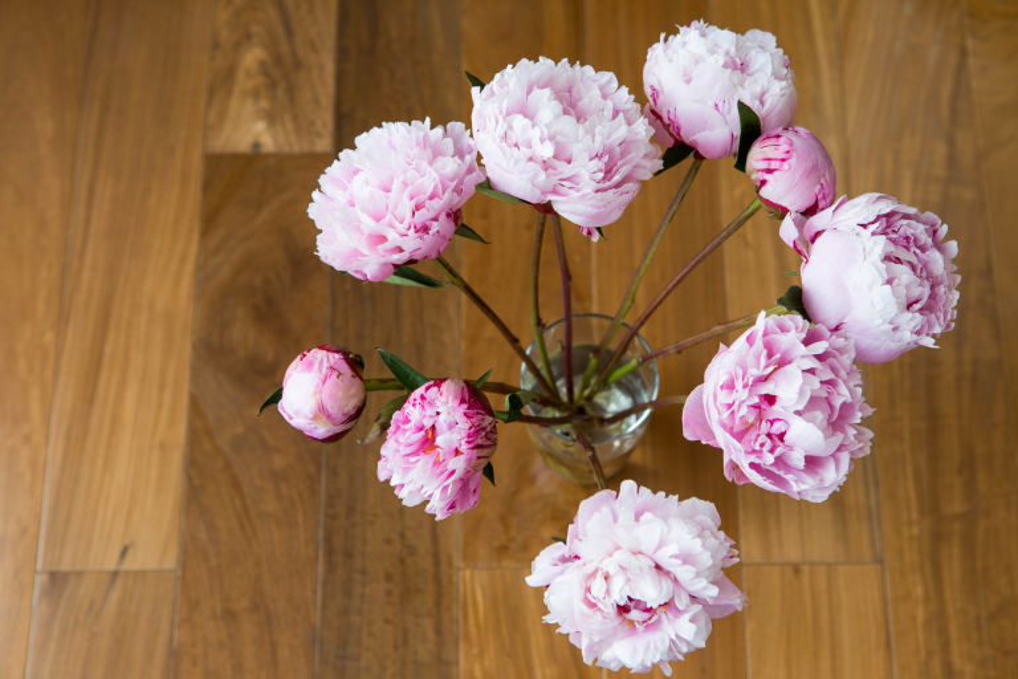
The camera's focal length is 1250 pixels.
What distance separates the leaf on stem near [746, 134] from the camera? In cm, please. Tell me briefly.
The depth is 73.5cm.
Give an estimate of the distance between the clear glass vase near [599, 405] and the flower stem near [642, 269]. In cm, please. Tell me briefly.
Somewhere around 20.8cm.
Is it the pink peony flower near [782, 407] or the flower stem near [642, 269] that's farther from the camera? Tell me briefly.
The flower stem is more distant.
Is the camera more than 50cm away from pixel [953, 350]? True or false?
True.
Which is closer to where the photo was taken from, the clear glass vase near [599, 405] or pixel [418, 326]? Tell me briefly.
The clear glass vase near [599, 405] is closer.
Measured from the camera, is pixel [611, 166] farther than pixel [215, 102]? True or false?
False.
